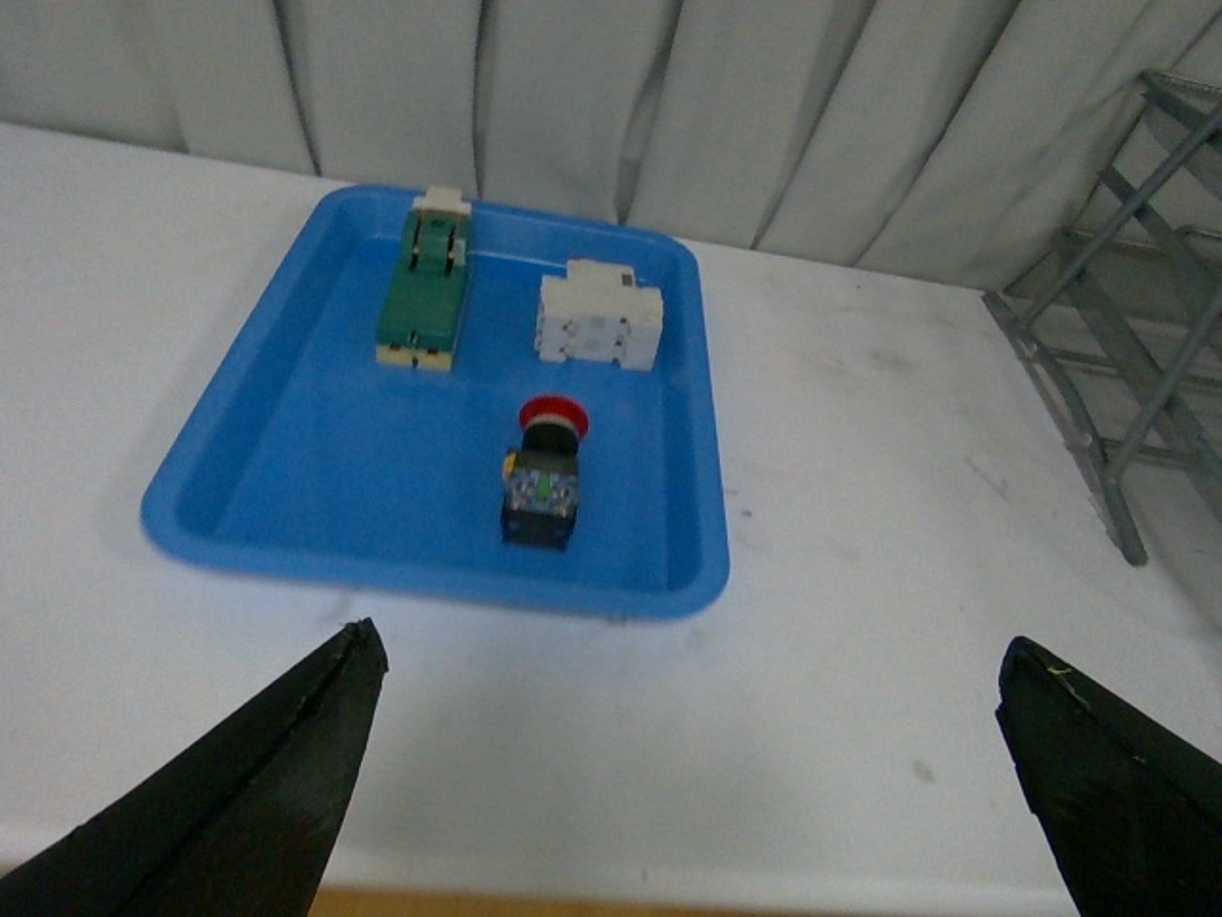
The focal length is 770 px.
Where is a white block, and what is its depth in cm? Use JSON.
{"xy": [600, 319], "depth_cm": 46.2}
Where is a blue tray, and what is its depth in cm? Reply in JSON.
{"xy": [268, 476], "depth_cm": 38.2}
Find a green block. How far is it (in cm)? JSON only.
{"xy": [424, 287], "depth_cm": 45.9}
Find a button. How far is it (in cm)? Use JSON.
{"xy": [545, 472], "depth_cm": 37.4}
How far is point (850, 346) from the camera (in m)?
0.555
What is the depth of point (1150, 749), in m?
0.076
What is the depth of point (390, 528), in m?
0.375
